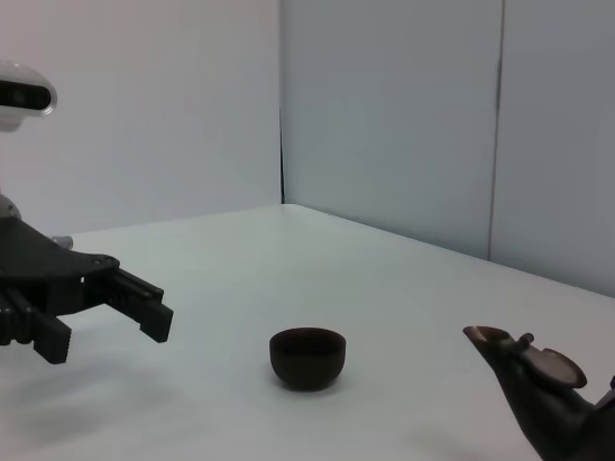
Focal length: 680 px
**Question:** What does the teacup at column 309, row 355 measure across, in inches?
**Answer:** 2 inches.

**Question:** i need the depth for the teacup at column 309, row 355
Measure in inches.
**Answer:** 18 inches.

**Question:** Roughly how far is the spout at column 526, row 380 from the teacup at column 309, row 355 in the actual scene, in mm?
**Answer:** 192 millimetres.

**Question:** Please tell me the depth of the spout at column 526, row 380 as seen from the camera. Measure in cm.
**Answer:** 29 centimetres.

